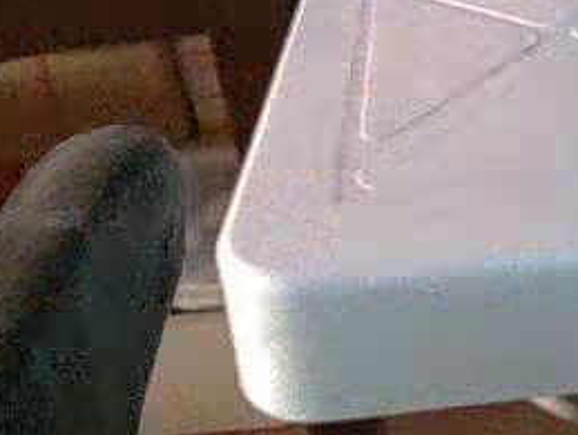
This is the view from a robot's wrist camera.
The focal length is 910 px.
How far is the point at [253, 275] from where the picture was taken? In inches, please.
Roughly 8.3 in.
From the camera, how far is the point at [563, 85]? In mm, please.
Roughly 258 mm.
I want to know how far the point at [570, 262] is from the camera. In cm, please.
Roughly 19.0 cm.
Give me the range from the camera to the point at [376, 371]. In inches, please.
Roughly 8.3 in.
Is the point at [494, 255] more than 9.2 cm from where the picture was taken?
Yes.
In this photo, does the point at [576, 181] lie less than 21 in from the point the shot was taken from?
Yes.
